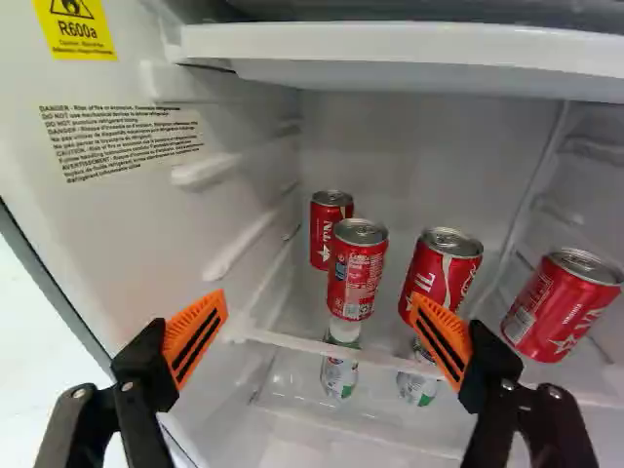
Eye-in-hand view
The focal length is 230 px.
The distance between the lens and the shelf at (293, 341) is 0.241 m.
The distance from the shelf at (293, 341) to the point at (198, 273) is 0.118 m.
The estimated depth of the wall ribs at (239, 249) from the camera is 0.240 m.
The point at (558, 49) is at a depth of 0.096 m.
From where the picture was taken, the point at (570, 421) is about 0.084 m away.
